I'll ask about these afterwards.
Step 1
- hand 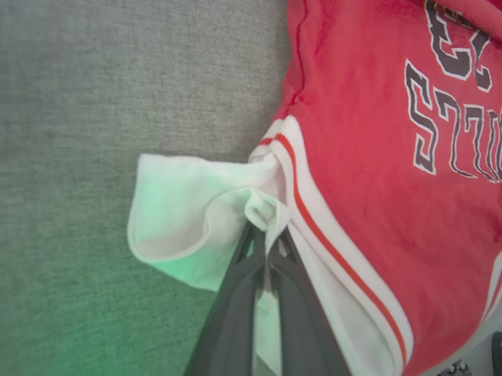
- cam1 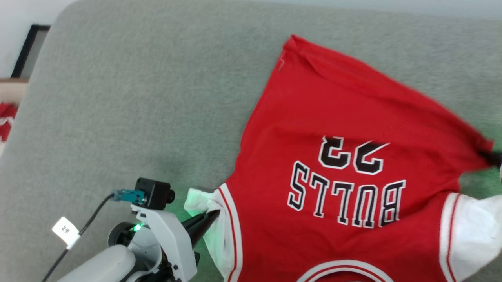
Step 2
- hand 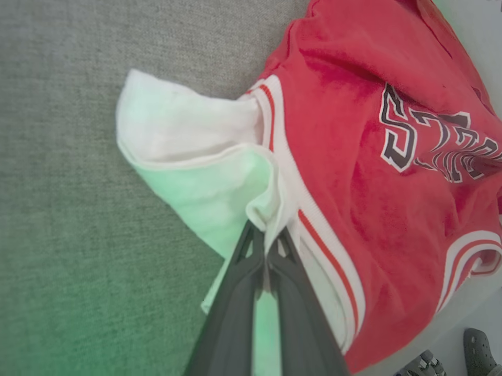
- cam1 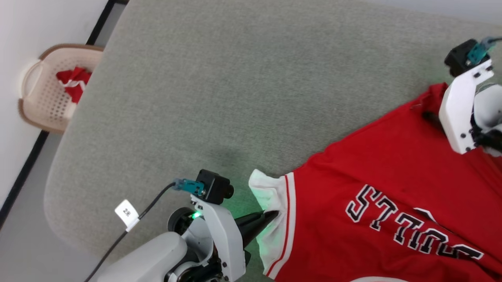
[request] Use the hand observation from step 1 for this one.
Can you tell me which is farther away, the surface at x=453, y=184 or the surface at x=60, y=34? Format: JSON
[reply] {"answer": "surface at x=453, y=184"}
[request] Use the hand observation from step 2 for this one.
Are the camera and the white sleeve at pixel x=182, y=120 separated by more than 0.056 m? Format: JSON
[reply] {"answer": true}
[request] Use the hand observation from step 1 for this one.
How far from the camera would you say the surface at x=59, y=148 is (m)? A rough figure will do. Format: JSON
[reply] {"answer_m": 0.09}
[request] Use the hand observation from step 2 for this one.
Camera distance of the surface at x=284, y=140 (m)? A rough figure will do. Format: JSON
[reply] {"answer_m": 0.12}
